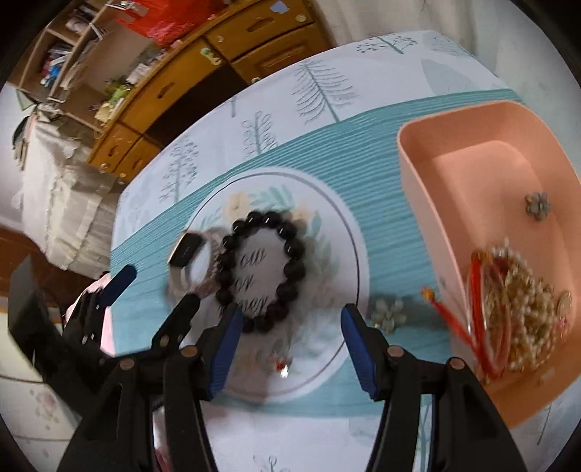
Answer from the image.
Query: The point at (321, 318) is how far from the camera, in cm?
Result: 14.2 cm
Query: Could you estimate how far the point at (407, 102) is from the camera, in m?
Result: 0.143 m
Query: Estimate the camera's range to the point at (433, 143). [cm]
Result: 10.9 cm
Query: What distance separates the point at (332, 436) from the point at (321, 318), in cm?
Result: 9.3 cm
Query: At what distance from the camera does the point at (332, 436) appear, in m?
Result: 0.116 m
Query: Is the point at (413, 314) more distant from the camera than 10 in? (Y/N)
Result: N
